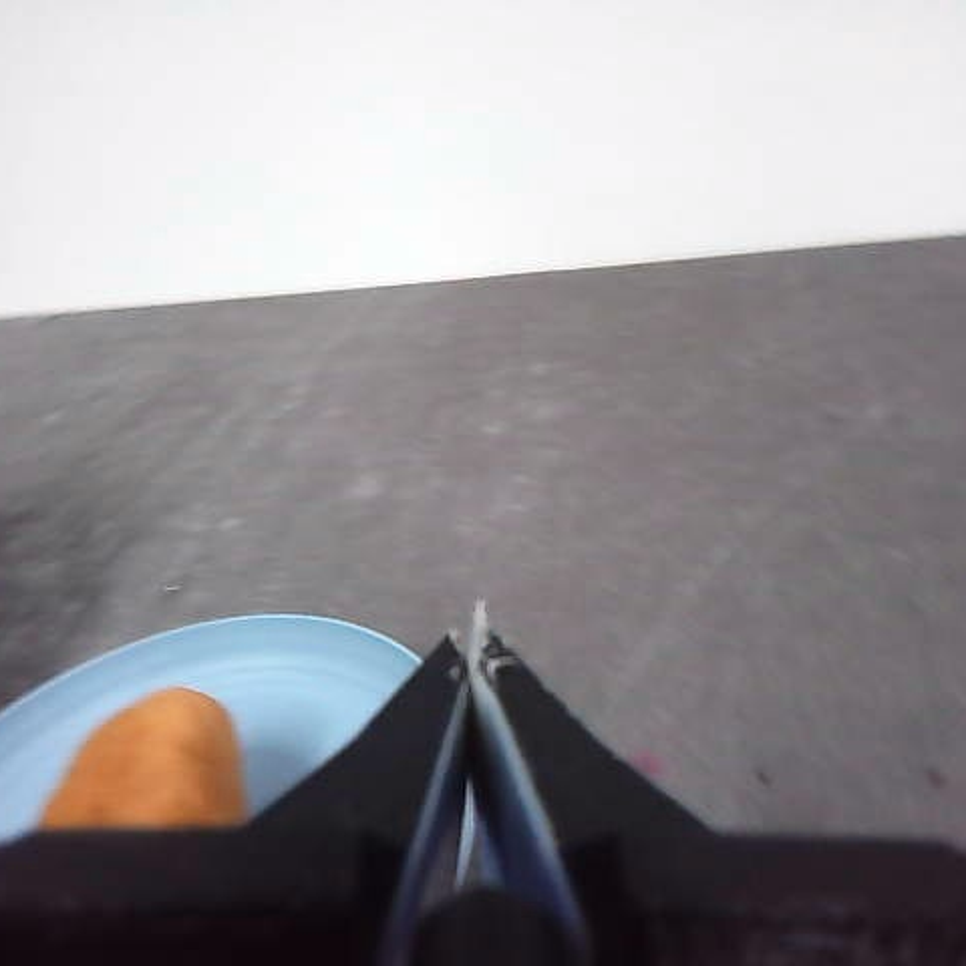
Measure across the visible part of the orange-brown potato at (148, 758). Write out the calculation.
Real span ≈ 4.9 cm
Edges: (73, 761), (240, 756)
Span in the image = √((240 - 73)² + (761 - 756)²) = 167 px
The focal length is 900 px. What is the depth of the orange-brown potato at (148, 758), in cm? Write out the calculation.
Depth = focal length · real span / span in the image = 900 · 4.9 / 167 = 26.4 cm
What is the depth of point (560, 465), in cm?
48.9
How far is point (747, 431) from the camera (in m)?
0.489
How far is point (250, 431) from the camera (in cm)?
57.8
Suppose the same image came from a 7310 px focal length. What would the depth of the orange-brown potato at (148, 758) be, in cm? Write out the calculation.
Depth = focal length · real span / span in the image = 7310 · 4.9 / 167 = 214.5 cm
